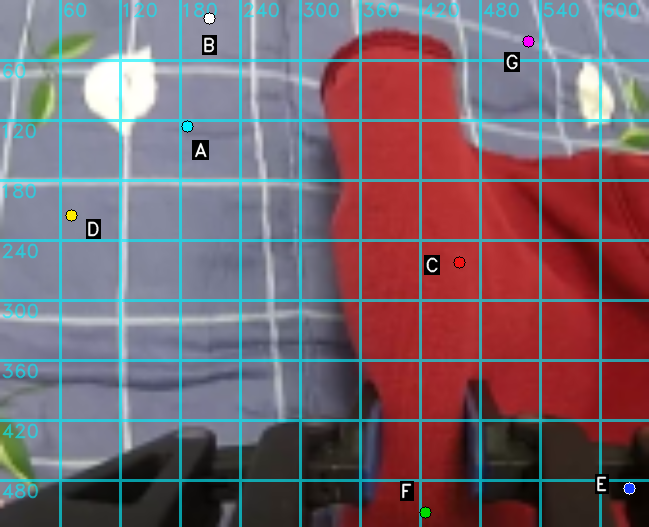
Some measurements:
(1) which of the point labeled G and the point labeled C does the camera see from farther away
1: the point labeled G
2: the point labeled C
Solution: 1: the point labeled G
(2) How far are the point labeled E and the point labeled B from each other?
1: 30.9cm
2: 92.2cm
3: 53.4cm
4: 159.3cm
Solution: 1: 30.9cm
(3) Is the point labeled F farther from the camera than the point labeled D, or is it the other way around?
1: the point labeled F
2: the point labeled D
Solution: 2: the point labeled D
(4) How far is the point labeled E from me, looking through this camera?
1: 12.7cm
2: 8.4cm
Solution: 2: 8.4cm
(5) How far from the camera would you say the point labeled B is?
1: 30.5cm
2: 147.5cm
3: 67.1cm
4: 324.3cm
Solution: 1: 30.5cm
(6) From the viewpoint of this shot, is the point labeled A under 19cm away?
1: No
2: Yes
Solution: 1: No
